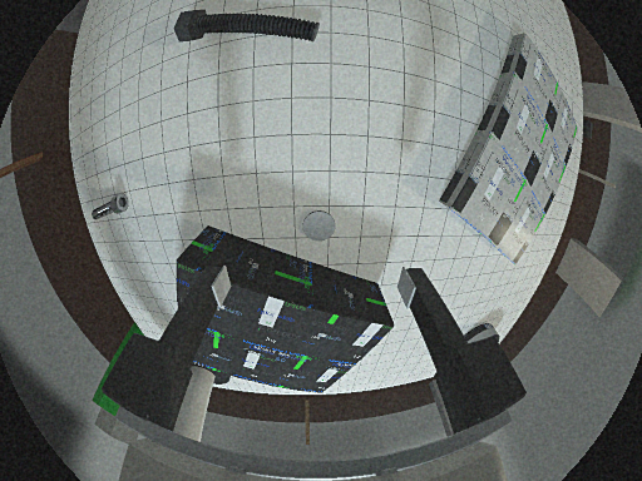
the box located at <282, 315> z-depth (centimetres) ... 13.4
the bolt located at <242, 25> z-depth (centimetres) ... 7.8
the coin located at <319, 226> z-depth (centimetres) ... 16.4
